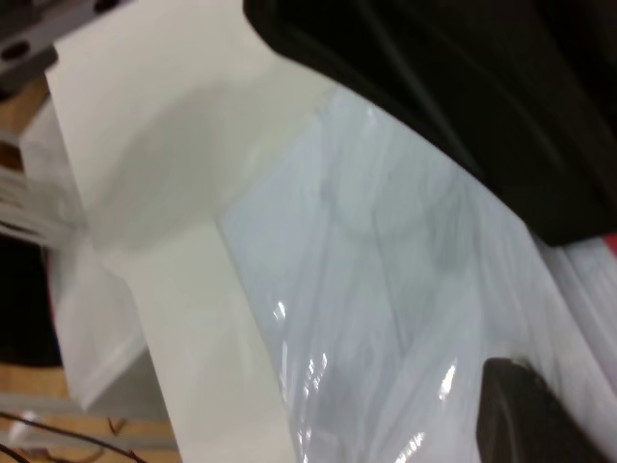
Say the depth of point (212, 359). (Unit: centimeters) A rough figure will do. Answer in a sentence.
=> Measured from the camera, point (212, 359) is 37 cm away.
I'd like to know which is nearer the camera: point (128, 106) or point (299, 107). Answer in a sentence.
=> Weighing point (128, 106) against point (299, 107) for camera distance, the nearer is point (299, 107).
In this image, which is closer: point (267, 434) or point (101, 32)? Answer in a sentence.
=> In this photo, of point (267, 434) and point (101, 32), the one closer to the camera is point (267, 434).
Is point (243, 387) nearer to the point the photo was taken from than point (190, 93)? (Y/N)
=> Y.
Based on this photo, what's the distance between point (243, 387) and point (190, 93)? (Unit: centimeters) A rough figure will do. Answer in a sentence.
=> The vector from point (243, 387) to point (190, 93) has a length of 23 cm.
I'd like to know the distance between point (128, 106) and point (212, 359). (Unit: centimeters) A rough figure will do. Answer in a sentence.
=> Measured point to point, point (128, 106) and point (212, 359) are 25 cm apart.
